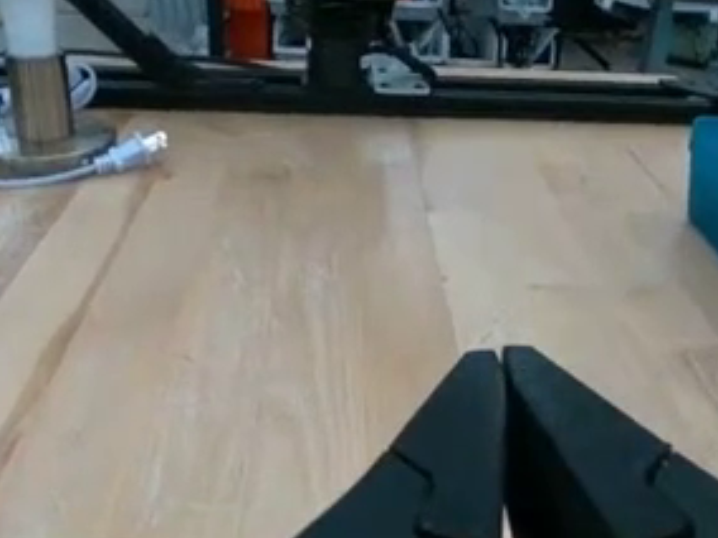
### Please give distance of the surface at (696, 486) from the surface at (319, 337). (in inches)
around 13.1 inches

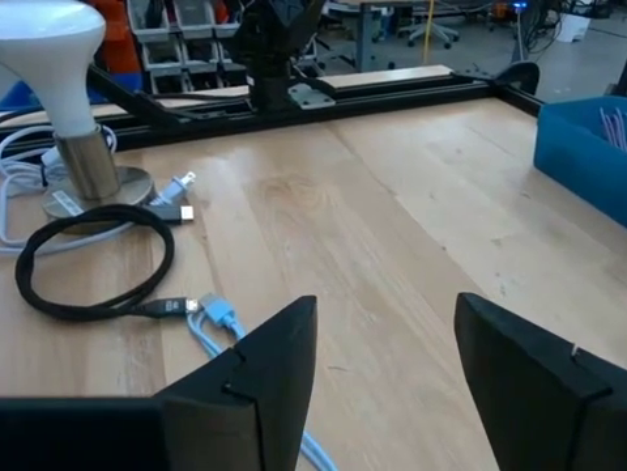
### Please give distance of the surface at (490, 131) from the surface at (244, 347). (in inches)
around 22.8 inches

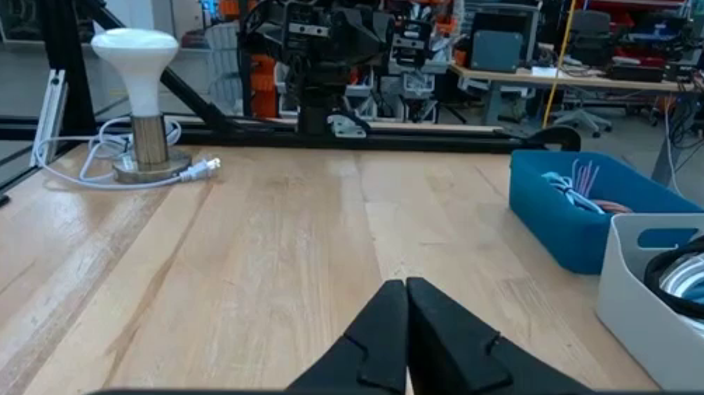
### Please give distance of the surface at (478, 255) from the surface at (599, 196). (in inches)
around 8.1 inches

